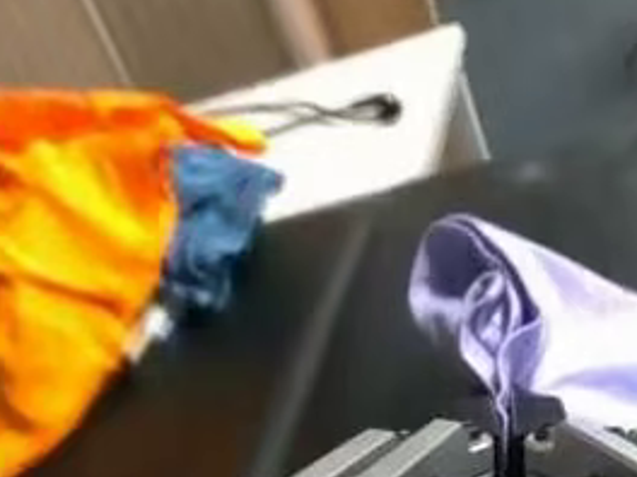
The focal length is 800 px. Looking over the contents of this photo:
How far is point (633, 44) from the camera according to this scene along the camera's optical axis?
11.055 ft

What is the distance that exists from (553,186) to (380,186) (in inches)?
7.30

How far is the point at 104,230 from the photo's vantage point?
571mm

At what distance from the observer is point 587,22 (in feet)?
12.956

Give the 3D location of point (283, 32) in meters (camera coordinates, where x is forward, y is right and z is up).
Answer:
(1.873, -0.073, 0.477)

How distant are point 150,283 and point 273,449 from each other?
0.635ft

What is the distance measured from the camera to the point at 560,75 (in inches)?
133.17

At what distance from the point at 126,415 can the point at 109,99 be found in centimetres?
27.7

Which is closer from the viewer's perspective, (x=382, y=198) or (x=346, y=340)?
(x=346, y=340)

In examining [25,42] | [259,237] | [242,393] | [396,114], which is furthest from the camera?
[25,42]

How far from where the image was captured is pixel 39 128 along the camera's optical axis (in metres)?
0.641

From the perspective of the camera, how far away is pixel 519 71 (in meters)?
3.675

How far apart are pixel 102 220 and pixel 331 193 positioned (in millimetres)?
207

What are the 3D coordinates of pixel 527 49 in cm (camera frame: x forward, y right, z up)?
(392.5, 106.7, 96.9)

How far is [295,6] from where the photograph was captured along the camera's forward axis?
1.950 metres

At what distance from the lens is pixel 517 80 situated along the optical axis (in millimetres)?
3541

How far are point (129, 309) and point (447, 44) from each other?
68.8 cm

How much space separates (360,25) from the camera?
221.3 centimetres

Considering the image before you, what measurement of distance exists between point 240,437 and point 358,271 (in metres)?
0.154

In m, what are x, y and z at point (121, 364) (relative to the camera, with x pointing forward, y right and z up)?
(0.549, -0.123, -0.082)

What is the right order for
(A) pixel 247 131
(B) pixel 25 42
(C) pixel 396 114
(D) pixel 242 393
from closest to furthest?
(D) pixel 242 393
(A) pixel 247 131
(C) pixel 396 114
(B) pixel 25 42

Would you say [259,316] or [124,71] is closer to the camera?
[259,316]

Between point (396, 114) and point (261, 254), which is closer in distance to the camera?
point (261, 254)
